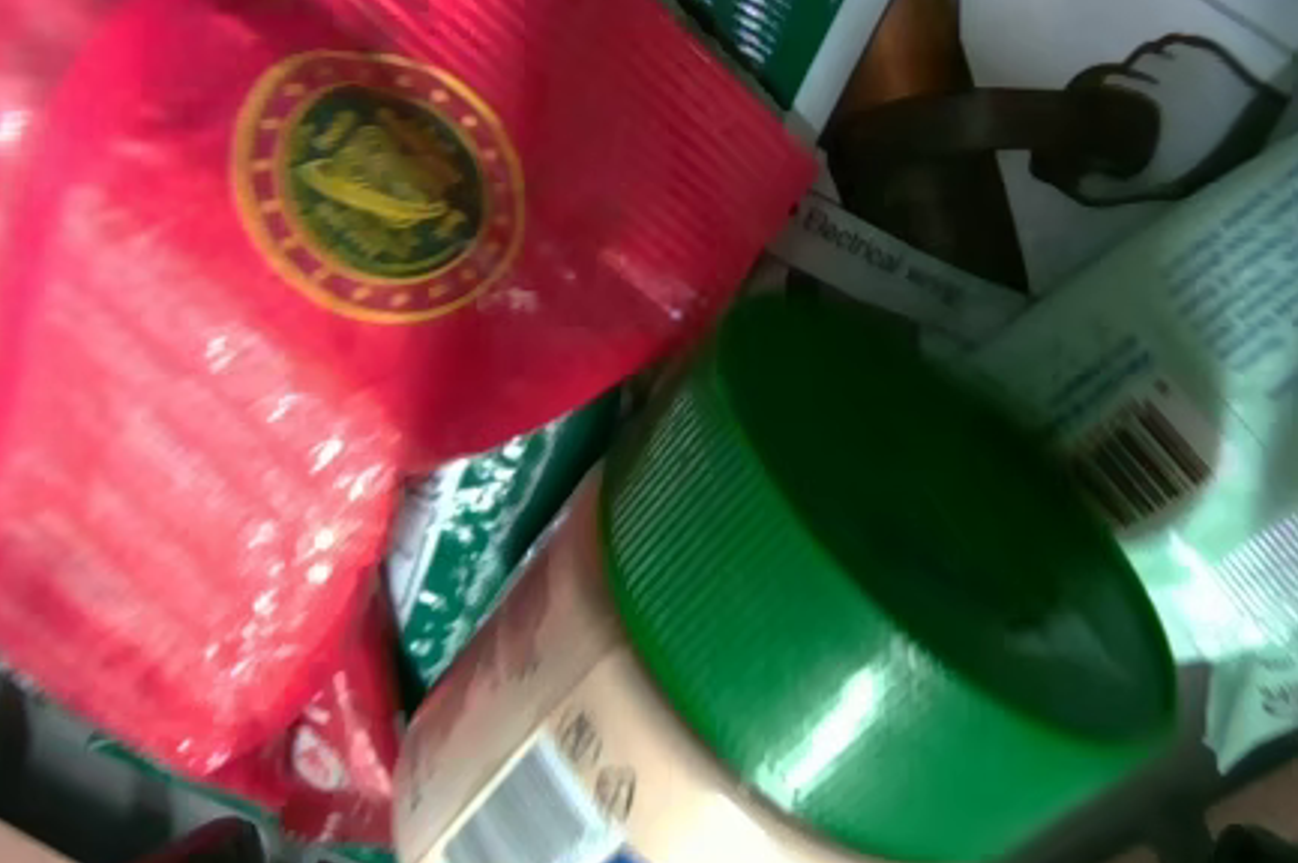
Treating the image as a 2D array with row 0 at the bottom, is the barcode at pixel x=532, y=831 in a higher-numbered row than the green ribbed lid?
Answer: no
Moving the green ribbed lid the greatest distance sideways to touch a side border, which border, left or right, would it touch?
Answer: left
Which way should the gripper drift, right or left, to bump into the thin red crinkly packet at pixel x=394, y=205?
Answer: left
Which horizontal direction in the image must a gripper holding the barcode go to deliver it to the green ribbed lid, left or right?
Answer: right
